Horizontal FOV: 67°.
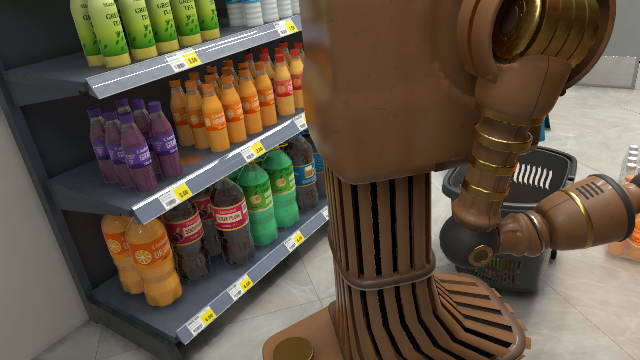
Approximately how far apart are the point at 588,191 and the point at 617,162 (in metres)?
1.867

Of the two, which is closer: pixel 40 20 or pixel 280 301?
pixel 40 20

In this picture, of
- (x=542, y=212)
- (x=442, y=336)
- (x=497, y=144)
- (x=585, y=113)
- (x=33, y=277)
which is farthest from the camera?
(x=585, y=113)

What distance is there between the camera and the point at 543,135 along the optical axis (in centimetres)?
268.4

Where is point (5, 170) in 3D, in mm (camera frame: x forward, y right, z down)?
(1413, -926, -28)

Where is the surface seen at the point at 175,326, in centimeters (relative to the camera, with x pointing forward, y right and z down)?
(145.4, -43.8, 44.4)

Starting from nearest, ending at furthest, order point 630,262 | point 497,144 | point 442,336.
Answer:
point 497,144
point 442,336
point 630,262

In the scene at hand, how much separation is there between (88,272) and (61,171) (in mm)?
374

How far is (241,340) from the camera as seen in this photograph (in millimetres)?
1559

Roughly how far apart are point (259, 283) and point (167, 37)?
952 millimetres

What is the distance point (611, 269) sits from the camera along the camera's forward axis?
66.25 inches

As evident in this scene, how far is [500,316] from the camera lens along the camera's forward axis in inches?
46.02

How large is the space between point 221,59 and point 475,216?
1.487m

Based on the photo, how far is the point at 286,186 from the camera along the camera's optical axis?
1.807m

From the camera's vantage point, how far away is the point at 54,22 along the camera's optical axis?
141.8 centimetres

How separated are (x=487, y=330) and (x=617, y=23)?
116.31 inches

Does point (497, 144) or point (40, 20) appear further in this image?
point (40, 20)

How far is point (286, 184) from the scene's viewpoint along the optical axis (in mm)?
1804

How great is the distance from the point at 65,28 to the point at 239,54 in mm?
750

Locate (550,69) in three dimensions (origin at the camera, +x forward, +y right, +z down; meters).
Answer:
(0.634, 0.305, -0.146)

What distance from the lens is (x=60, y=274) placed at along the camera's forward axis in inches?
63.41

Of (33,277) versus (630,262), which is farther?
(630,262)

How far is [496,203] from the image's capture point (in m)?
0.760
